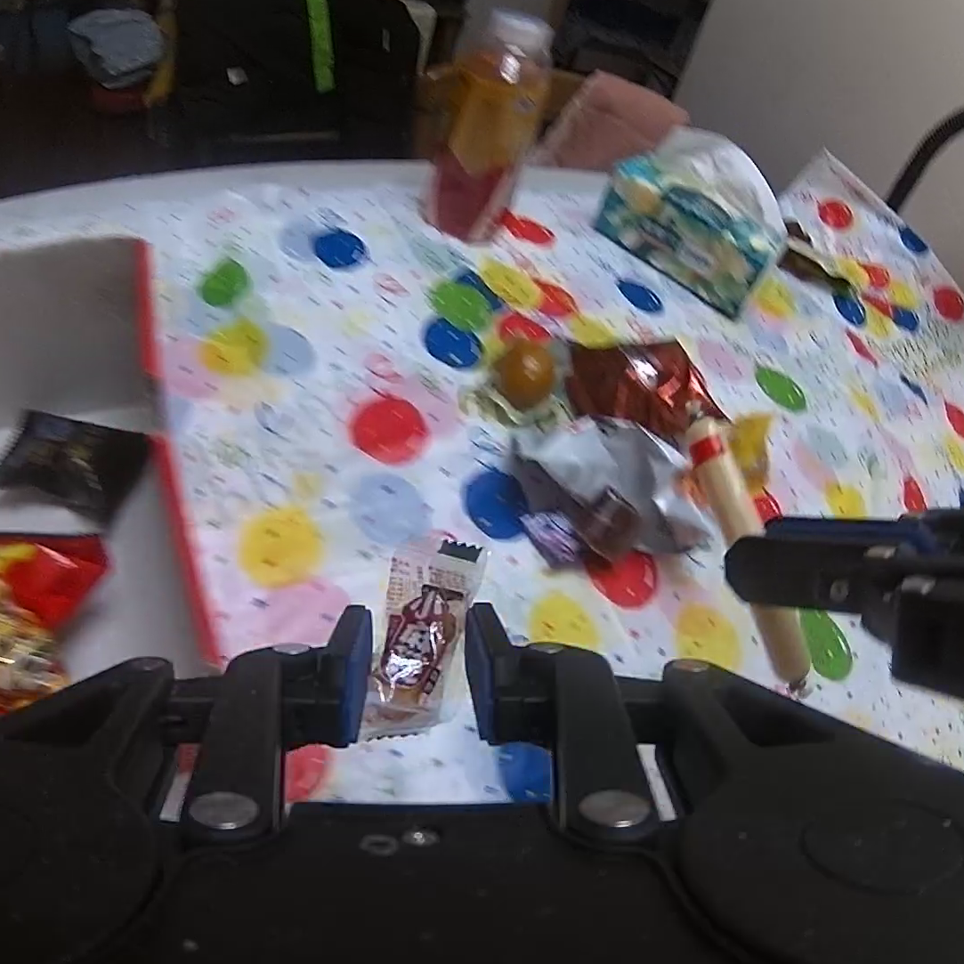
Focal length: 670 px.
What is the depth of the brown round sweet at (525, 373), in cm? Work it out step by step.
Physical size ≈ 4.0 cm
Endpoints: (503, 396), (548, 351)
Size in the image = sqrt((548 - 503)^2 + (396 - 351)^2) = 64 px
Depth = focal length * physical size / size in the image = 670 * 4.0 / 64 = 41.9 cm
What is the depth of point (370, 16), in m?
1.524
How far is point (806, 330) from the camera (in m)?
0.541
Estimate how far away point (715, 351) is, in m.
0.493
